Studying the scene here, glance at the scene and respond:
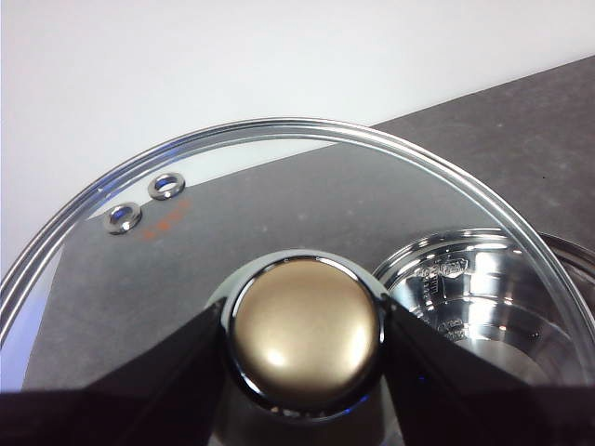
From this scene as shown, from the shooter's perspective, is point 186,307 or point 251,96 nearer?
point 186,307

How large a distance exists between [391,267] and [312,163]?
0.46 meters

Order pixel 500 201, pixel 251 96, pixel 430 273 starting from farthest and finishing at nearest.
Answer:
pixel 251 96
pixel 430 273
pixel 500 201

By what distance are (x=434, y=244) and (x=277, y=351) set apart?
335 mm

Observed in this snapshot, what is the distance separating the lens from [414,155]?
0.574ft

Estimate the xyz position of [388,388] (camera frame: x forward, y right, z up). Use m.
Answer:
(0.112, 0.022, -0.044)

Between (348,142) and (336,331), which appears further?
(348,142)

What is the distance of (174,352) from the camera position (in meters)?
0.10

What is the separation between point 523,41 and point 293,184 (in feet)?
1.65

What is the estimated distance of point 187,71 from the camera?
0.71m

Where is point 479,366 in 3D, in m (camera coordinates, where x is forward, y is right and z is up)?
(0.087, 0.036, -0.030)

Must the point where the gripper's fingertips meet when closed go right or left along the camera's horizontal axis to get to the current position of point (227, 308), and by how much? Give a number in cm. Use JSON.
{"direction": "left", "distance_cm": 2.0}

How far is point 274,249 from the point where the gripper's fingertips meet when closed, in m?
0.54

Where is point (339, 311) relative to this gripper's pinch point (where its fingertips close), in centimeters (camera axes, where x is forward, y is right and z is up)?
(-2.8, 0.9, 0.5)

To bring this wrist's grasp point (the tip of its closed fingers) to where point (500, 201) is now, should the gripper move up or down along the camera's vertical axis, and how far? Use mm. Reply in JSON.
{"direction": "up", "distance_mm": 36}

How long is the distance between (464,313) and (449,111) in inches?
22.02

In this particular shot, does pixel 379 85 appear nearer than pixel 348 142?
No

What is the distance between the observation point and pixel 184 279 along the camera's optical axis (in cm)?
66.0

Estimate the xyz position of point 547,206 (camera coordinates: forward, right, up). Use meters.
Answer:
(0.608, 0.347, 0.024)

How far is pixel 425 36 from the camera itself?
748 mm

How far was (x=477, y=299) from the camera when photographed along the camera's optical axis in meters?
0.41

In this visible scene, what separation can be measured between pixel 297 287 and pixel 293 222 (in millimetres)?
598

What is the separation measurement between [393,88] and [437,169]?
678 millimetres

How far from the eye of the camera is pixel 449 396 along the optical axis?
0.08m

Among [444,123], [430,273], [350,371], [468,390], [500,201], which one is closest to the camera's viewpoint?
[468,390]

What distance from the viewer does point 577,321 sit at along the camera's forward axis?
0.15 m

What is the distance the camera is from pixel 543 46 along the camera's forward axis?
31.55 inches
